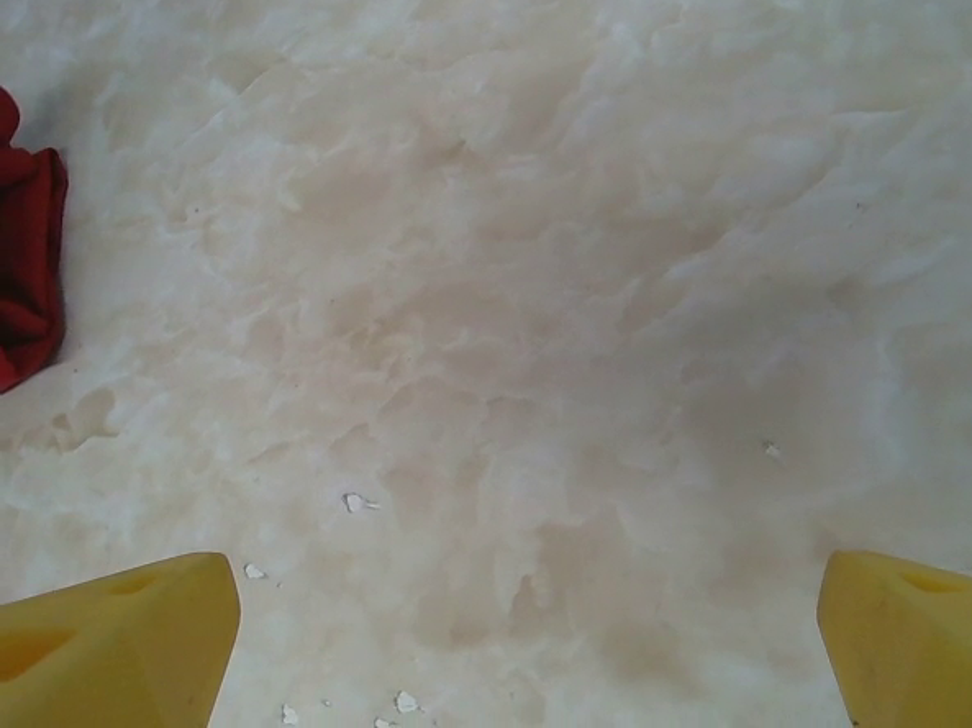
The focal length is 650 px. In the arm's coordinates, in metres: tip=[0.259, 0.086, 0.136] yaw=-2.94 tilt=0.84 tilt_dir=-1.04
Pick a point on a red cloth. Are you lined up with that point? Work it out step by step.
Red cloth: pixel (30, 177)
Going straight down, the gripper lands at: (660, 571)
Offset right in the image ~ -0.328 m
Offset up in the image ~ 0.205 m
Image right, in the arm's axes = (cos(yaw), sin(yaw)) = (cos(-2.94), sin(-2.94)) = (-0.980, -0.200)
Image up, in the arm's axes = (-sin(yaw), cos(yaw)) = (0.200, -0.980)
Move = offset right * image right + offset up * image up = -0.328 * (-0.980, -0.200) + 0.205 * (0.200, -0.980) = (0.362, -0.135) m
Target = tip + move = (0.259, 0.086) + (0.362, -0.135) = (0.621, -0.049) m
Length of the move = sqrt(0.362**2 + (-0.135)**2) = 0.386 m
Lined up (within 0.02 m)? 0.386 >= 0.02, so no
